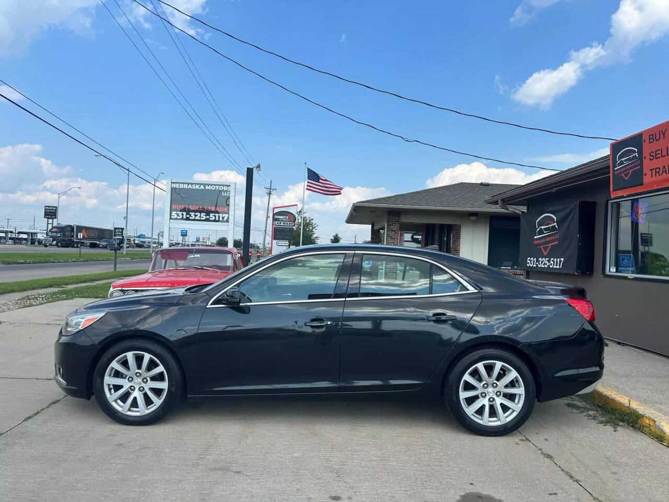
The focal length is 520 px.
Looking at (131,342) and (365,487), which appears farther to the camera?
(131,342)

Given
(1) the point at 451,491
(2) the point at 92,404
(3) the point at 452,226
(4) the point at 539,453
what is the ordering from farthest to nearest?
(3) the point at 452,226, (2) the point at 92,404, (4) the point at 539,453, (1) the point at 451,491

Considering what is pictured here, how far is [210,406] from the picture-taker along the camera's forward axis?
16.7 ft

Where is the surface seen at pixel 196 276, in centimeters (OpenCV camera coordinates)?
(-218, 41, 817)

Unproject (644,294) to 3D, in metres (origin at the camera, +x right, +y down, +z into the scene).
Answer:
(4.49, 0.62, 7.51)

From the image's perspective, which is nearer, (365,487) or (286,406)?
(365,487)

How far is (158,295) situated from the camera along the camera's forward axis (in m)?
4.76

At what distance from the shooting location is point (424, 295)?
14.8 feet

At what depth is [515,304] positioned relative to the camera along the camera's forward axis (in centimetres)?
449

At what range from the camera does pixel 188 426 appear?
14.8ft

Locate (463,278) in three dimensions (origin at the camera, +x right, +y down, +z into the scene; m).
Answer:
(1.15, 0.25, 4.61)

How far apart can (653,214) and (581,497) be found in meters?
5.52

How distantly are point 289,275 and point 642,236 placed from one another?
19.3 feet

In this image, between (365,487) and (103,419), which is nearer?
(365,487)

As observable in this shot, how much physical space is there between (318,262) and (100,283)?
17289 mm

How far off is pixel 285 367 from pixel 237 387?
0.45 meters

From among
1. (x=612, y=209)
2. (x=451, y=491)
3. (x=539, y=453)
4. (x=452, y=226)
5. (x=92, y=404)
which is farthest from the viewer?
(x=452, y=226)

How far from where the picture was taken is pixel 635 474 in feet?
12.4

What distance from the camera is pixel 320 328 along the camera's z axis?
436 centimetres

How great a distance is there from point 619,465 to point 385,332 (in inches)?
79.4

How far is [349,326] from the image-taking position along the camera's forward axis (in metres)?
4.38

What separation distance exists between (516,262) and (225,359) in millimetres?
15933

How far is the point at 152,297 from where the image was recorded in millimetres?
4672
